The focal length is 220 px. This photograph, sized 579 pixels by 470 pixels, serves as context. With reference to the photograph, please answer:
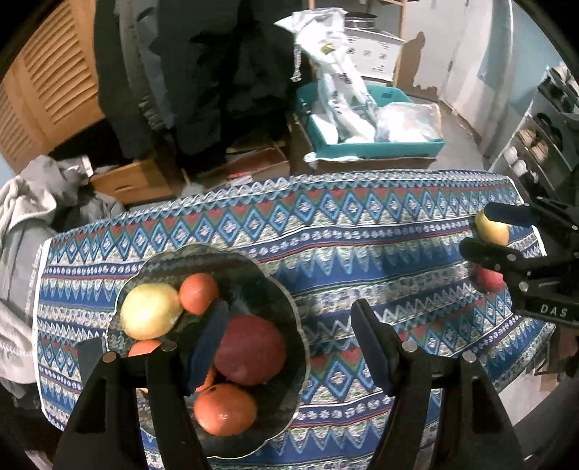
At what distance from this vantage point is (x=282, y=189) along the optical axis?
0.305 m

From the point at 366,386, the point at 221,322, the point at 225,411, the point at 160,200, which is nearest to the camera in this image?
the point at 221,322

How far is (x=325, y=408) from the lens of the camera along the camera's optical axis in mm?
183

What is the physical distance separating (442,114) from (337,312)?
1770 mm

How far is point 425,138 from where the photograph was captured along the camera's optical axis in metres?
0.430

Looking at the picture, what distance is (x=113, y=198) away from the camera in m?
0.649

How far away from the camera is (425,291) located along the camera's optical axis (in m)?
0.255

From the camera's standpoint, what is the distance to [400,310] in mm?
238

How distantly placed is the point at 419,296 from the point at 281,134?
2.013 ft

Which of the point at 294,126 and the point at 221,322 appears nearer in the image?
the point at 221,322

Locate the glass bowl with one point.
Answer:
(290, 307)

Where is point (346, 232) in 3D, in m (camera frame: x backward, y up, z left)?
(-0.276, 0.015, -0.074)

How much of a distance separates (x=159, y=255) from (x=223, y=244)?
87 millimetres

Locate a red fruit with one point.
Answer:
(489,280)

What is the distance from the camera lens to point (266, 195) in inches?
11.98

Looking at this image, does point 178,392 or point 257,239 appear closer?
point 178,392

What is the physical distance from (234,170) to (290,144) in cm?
20.1

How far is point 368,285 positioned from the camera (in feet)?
0.817

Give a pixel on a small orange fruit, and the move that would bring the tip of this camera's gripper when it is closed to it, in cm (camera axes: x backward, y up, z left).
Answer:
(198, 293), offset (-9.1, -1.8, 9.6)

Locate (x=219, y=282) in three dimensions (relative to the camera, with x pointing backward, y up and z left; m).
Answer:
(-0.249, -0.045, 0.080)

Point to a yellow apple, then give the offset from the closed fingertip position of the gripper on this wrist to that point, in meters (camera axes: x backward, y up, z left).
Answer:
(150,311), offset (-0.062, -0.036, 0.143)

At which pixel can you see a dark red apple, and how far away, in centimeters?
(250, 349), 17.3 centimeters

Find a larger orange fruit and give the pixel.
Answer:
[225, 409]
